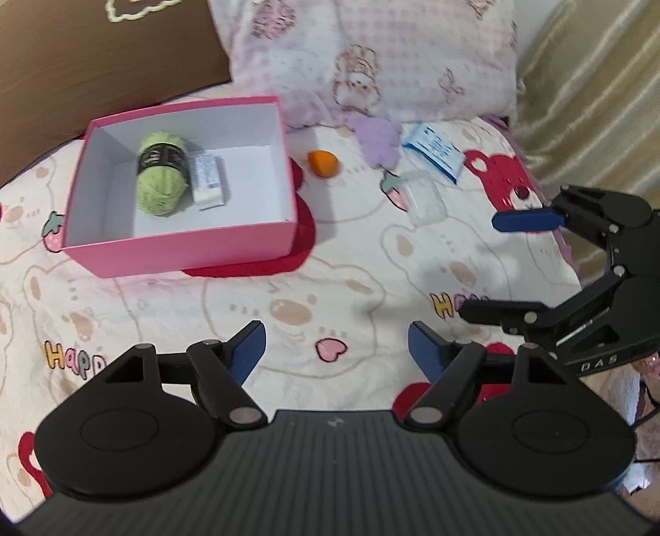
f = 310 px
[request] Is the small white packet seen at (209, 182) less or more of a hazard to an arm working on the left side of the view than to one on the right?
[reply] more
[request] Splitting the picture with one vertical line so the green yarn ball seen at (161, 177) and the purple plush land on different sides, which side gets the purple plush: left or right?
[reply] right
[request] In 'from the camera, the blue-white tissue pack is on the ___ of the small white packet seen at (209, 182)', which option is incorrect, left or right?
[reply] left
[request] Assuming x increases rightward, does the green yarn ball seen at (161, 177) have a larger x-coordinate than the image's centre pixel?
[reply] no
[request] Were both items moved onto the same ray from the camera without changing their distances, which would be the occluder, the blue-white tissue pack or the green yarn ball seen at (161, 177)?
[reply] the green yarn ball
